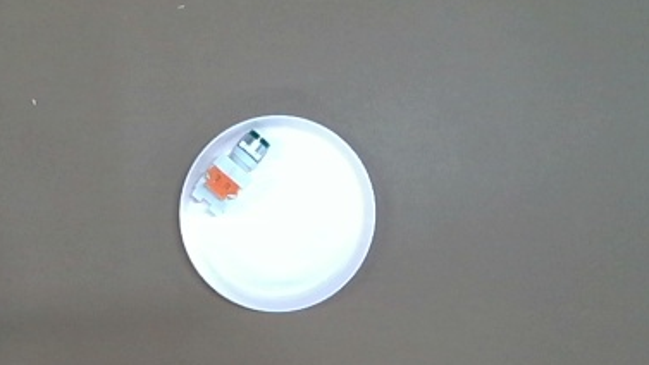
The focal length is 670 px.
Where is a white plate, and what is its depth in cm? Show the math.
Position in the image: (290, 241)
Edge pixels: (179, 213), (374, 213)
Size in the image = 374 - 179 = 195 px
Real size ≈ 18.3 cm
Depth = focal length × real size / size in the image = 670 × 18.3 / 195 = 62.9 cm
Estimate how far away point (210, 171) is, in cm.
61.2
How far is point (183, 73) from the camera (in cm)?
63.2
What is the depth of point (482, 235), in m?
0.639
